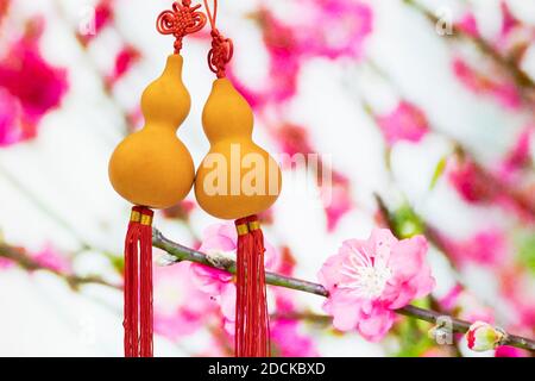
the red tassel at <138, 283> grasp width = 9 millimeters.
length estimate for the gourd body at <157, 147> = 48 millimeters.
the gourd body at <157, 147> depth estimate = 333 millimeters.
